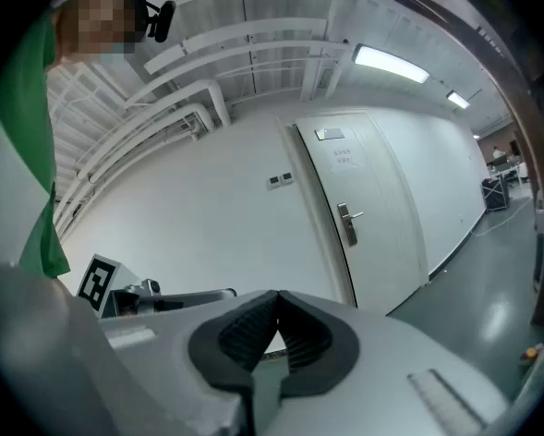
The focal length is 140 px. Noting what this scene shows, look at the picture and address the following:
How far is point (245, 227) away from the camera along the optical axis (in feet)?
3.392

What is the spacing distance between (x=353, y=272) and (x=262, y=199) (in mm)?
904

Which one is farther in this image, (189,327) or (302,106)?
(302,106)

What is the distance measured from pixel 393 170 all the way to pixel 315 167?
2.747ft

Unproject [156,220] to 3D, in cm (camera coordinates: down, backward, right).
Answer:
(1.6, -105.5, -104.2)

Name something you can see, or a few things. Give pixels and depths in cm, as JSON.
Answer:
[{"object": "silver lever handle", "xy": [347, 222], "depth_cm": 95.2}, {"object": "white door", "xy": [374, 199], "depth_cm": 99.0}]

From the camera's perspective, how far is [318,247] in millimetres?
1009

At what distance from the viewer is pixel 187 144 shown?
112.1cm

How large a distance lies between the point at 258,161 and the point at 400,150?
1.492 metres

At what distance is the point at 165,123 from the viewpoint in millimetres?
825

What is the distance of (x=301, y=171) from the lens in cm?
105.8

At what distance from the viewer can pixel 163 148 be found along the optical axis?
3.687ft

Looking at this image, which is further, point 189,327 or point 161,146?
point 161,146

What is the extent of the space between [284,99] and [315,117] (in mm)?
420

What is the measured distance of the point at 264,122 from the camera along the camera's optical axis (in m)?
1.130

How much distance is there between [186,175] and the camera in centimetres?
108.8

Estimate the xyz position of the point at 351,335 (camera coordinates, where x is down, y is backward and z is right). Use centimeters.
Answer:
(5.4, -4.6, 3.6)
